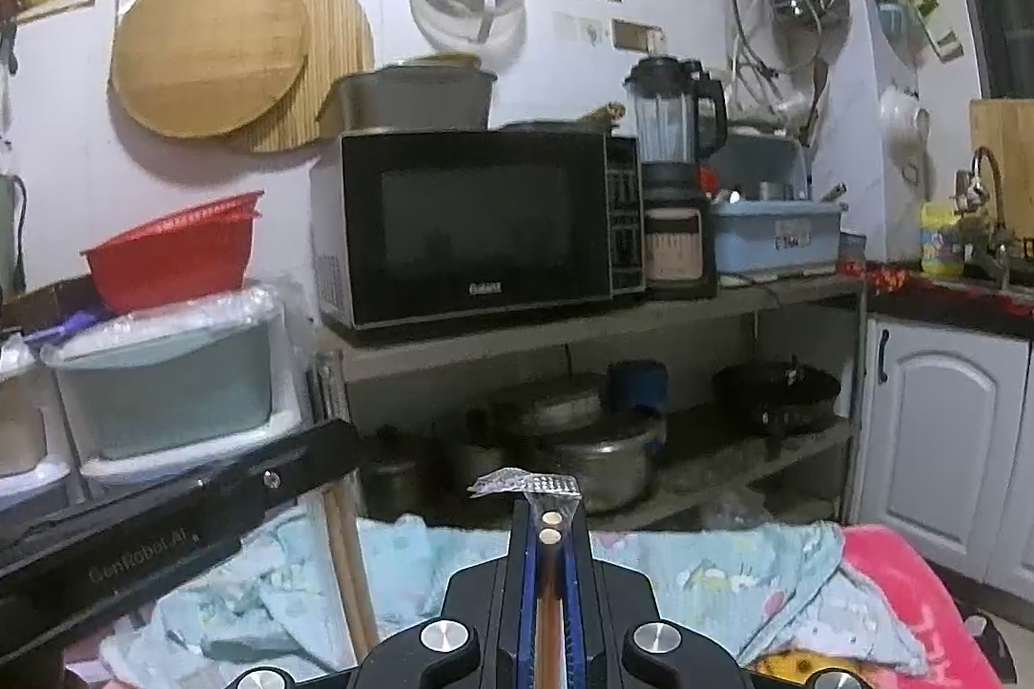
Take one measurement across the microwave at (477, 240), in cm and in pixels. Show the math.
Real span ~ 27.7 cm
Endpoints: (471, 130), (483, 329)
Span in the image = sqrt((483 - 471)**2 + (329 - 130)**2) = 199 px
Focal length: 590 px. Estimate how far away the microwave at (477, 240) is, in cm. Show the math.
Distance = focal length * real span / span in the image = 590 * 27.7 / 199 = 82.1 cm
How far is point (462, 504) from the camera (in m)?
1.04
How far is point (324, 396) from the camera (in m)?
0.70
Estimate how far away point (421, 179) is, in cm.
72.3
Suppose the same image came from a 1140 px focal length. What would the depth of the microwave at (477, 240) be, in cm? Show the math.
Distance = focal length * real span / span in the image = 1140 * 27.7 / 199 = 158.7 cm
